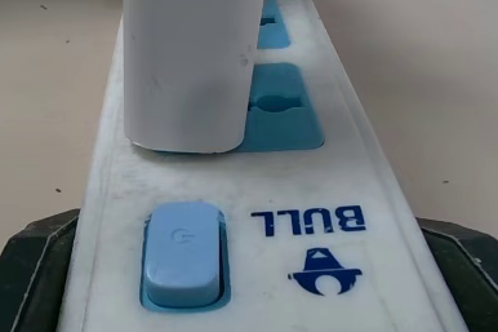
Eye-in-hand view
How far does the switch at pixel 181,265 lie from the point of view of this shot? 6.9 cm.
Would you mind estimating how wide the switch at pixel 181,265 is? 1.0 cm.
